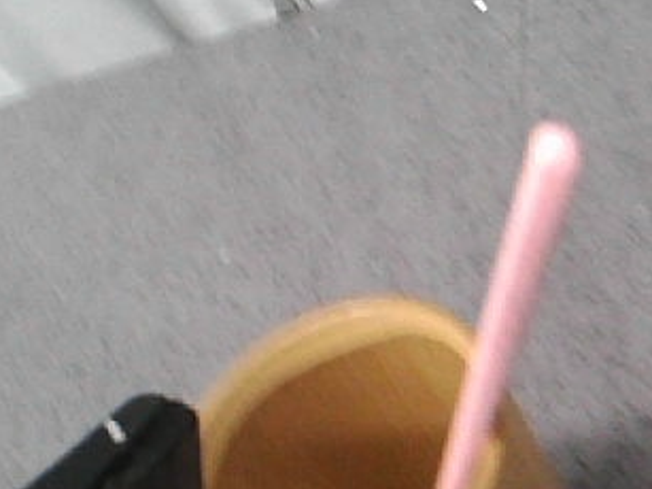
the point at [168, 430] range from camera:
4.2 inches
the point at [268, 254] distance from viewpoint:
20.1 inches
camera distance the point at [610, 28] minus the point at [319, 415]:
9.0 inches
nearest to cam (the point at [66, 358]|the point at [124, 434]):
The point at [124, 434]
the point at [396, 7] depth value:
24.0 inches
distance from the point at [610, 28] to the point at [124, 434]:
17.9 inches
